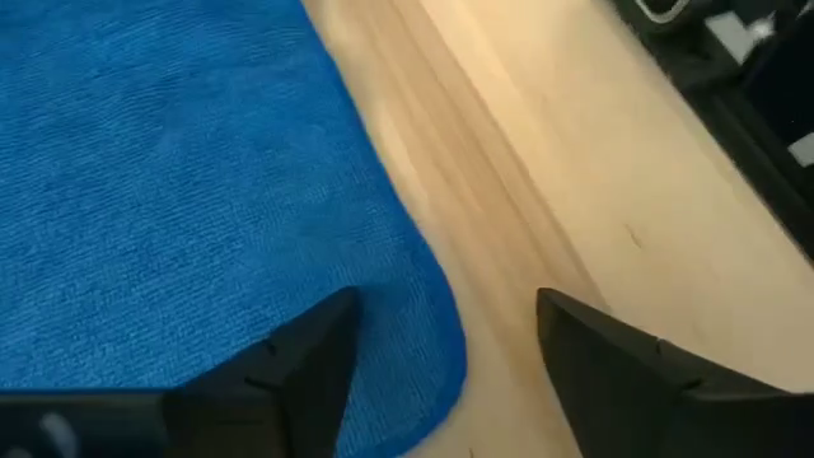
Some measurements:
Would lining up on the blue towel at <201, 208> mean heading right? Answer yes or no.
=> no
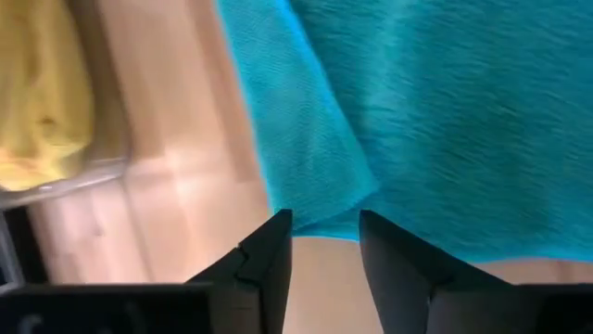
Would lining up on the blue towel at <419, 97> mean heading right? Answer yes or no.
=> yes
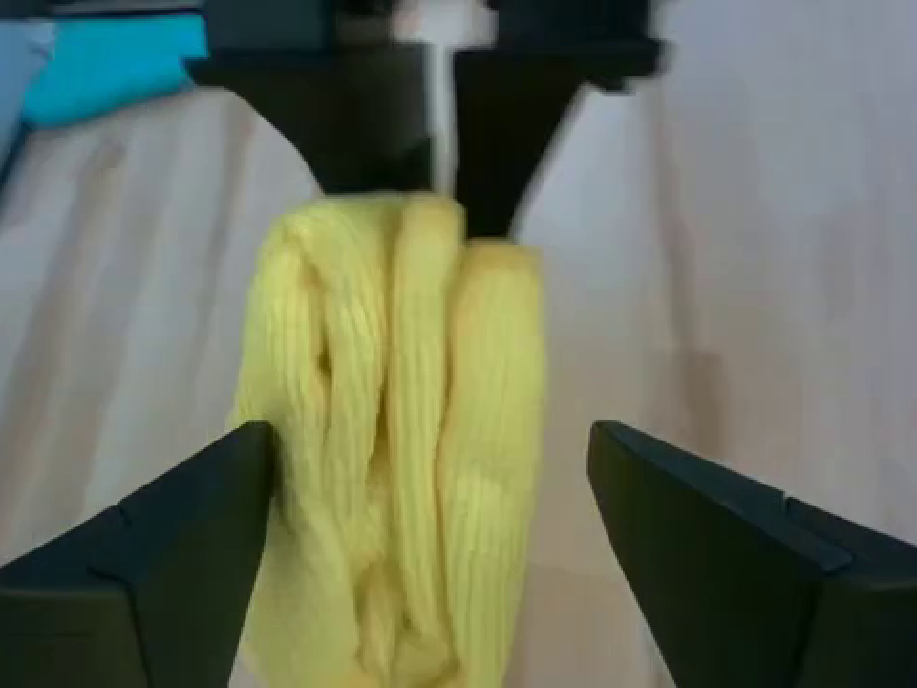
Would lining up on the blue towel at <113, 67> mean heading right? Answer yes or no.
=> no
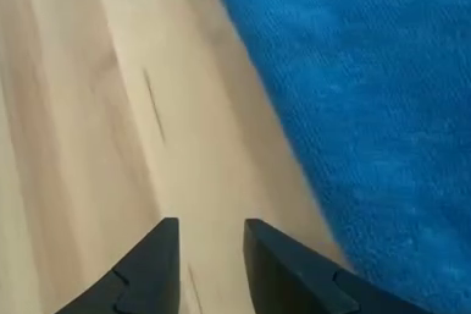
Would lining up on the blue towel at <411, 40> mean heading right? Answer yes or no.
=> yes
